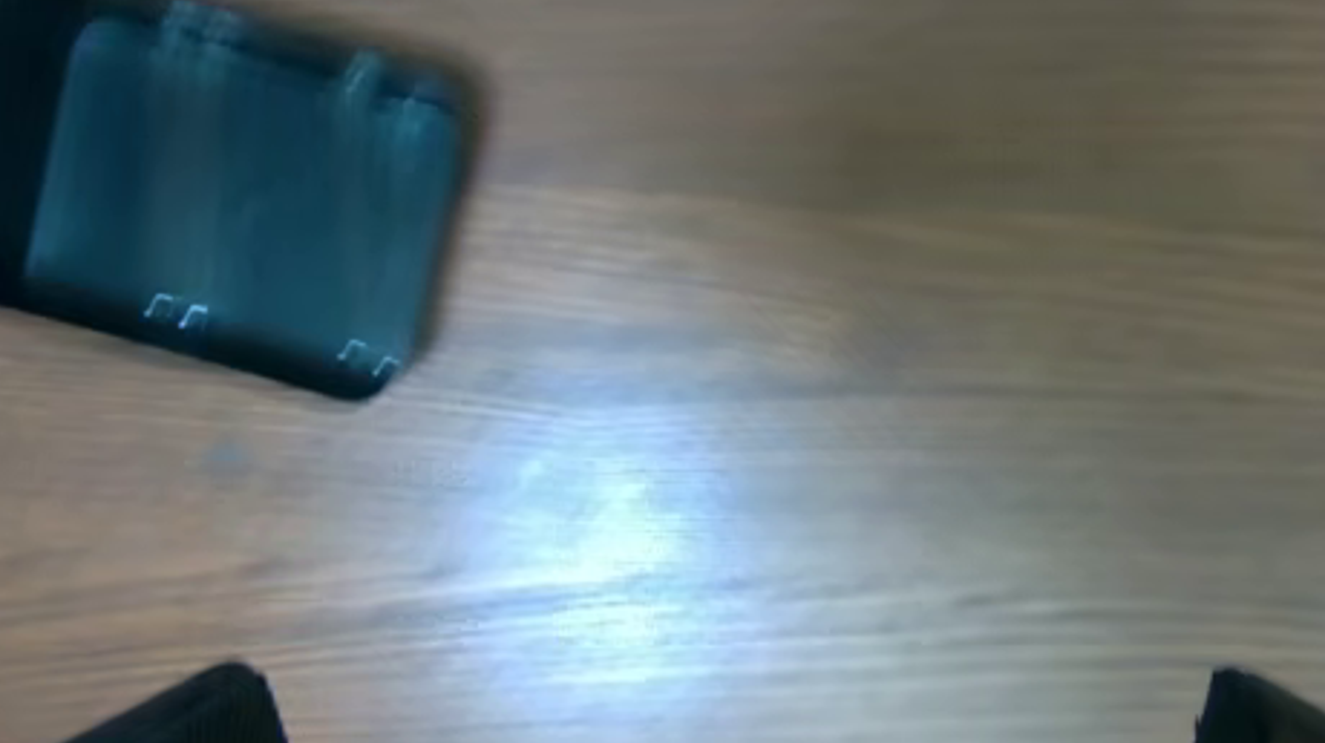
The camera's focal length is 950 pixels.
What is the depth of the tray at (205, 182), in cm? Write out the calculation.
True span ≈ 14.4 cm
Edge pixels: (155, 345), (247, 11)
Span in pixels = √((247 - 155)² + (345 - 11)²) = 346 px
Distance from the camera = focal length × true span / span in pixels = 950 × 14.4 / 346 = 39.5 cm
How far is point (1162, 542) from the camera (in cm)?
41.8
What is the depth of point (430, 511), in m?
0.408
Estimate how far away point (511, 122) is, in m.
0.395
